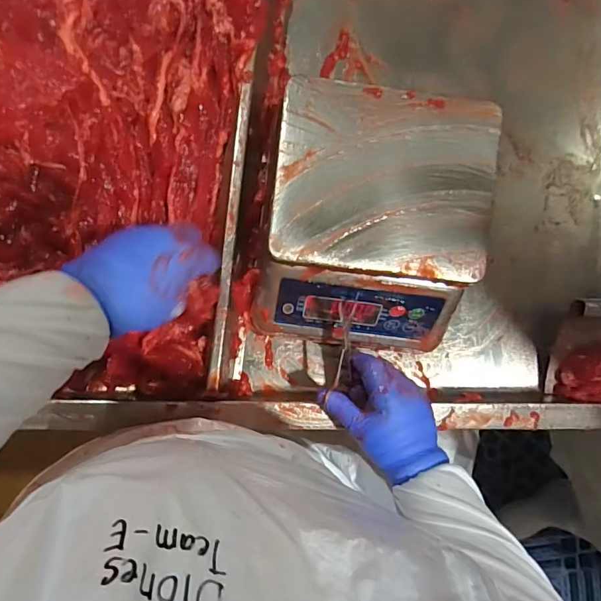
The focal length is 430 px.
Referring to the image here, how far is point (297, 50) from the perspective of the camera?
60.2cm

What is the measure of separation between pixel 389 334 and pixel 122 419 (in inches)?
12.99

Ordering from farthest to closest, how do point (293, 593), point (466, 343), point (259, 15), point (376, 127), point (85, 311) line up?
point (466, 343) > point (259, 15) > point (376, 127) > point (85, 311) > point (293, 593)

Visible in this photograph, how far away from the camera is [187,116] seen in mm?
517

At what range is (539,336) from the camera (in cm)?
59.6

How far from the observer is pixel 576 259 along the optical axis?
0.618 meters

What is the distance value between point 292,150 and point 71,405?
0.371 metres

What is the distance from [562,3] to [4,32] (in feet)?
2.294

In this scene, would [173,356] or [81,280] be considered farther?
[173,356]

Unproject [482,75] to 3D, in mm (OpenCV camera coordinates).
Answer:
(235, -291, 629)

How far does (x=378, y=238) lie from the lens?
0.457 meters

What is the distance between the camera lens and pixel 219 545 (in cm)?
18.3

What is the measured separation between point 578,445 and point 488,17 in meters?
0.740

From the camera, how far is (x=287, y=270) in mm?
476

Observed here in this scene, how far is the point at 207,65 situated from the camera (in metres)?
0.533

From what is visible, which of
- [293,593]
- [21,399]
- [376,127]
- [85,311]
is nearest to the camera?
[293,593]

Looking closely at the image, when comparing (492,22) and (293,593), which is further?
(492,22)

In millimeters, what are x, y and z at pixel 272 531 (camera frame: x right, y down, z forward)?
(-14, 115, 203)

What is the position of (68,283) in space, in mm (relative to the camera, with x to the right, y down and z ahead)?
(-179, -12, 319)

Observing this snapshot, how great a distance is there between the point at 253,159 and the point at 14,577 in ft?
1.673

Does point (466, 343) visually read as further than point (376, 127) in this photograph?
Yes

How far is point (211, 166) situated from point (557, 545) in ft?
4.236

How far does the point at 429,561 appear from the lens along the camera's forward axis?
0.234 meters
